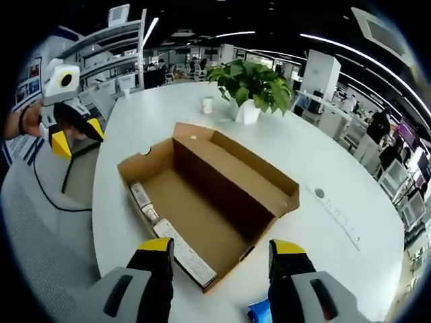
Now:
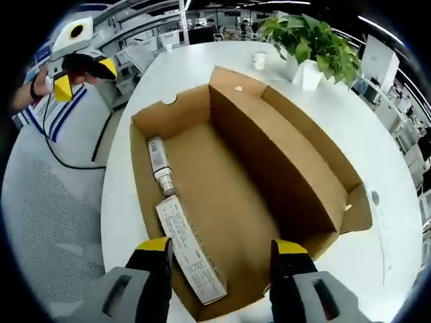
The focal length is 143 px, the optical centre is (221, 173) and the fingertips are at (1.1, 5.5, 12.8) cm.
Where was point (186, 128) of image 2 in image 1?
[158, 172]
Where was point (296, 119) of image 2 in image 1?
[239, 153]
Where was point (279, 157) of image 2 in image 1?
[228, 184]
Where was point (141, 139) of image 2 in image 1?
[126, 184]
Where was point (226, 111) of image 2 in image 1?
[186, 157]
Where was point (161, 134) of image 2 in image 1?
[139, 179]
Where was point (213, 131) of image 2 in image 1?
[178, 173]
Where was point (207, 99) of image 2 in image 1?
[172, 149]
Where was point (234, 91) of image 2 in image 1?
[190, 139]
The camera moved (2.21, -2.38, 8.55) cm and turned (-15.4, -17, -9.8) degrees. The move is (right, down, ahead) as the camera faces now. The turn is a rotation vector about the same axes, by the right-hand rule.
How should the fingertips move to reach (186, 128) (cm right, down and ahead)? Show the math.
Same point in image 1: (158, 172)
Lens distortion: too large to triangulate
Estimated depth ≈ 27.5 cm
Right of the camera ≈ -7.0 cm
Down from the camera ≈ -9.3 cm
From the fingertips = (right, down, depth) − fingertips = (-7.0, -9.3, 27.5) − (1.1, 5.5, 12.8) = (-8.1, -14.8, 14.7) cm
Between the fingers? no
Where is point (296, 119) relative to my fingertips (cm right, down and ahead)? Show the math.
Same point in image 1: (239, 153)
Lens distortion: too large to triangulate
Estimated depth ≈ 25.1 cm
Right of the camera ≈ 15.6 cm
Down from the camera ≈ -11.3 cm
From the fingertips = (right, down, depth) − fingertips = (15.6, -11.3, 25.1) − (1.1, 5.5, 12.8) = (14.5, -16.8, 12.3) cm
Between the fingers? no
